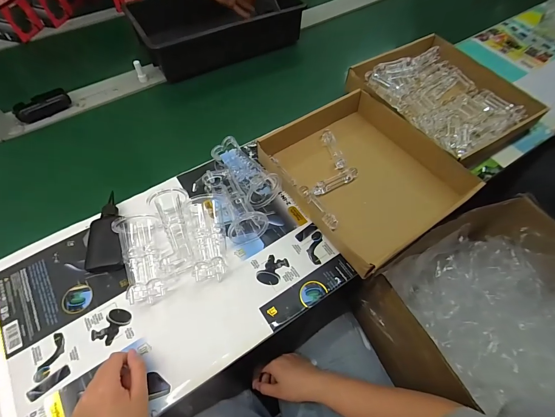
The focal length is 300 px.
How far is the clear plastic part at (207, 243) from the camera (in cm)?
47.9
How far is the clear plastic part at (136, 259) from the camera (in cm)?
45.8
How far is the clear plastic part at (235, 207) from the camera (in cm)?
51.0
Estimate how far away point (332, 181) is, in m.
0.54
